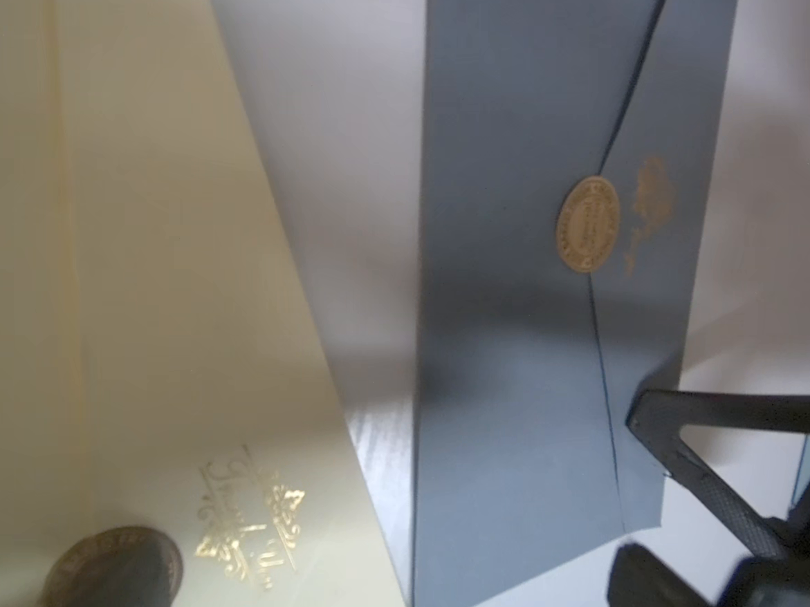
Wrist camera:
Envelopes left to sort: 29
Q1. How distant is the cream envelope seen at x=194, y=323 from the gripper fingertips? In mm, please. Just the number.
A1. 62

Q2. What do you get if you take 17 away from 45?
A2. Taking 17 away from 45 leaves 28.

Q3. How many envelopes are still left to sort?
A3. There are 29 envelopes left to sort.

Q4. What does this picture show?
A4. It shows a close view of a cream and a blue-grey envelope with gold decoration, with part of a black gripper beside them.

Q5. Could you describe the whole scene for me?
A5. Two envelope-like paper items, one cream and one blue-grey, lie on a pale surface. The cream one has shiny gold lettering, and the blue-grey one has a round gold-coloured seal on its flap. Dark gripper parts show at the lower right, and a dark rounded object with a bronze-coloured rim is at the lower left.

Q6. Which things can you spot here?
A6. Cream envelope, blue-grey envelope, round seal, black gripper parts

